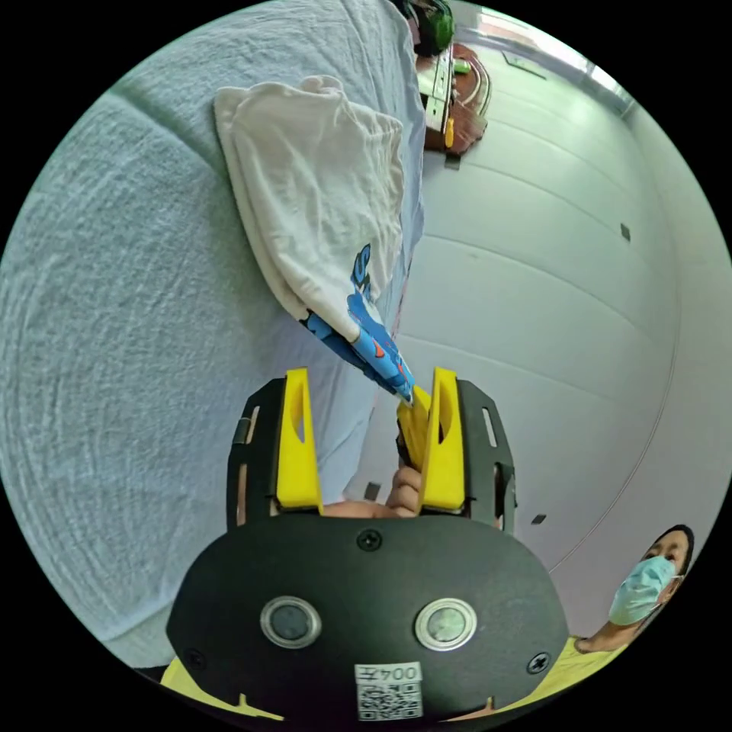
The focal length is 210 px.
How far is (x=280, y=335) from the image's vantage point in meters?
0.16

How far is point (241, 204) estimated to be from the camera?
79 mm

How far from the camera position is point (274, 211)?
9.2 centimetres

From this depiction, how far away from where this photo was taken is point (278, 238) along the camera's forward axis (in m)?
0.10

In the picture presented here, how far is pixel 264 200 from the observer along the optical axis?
83 mm
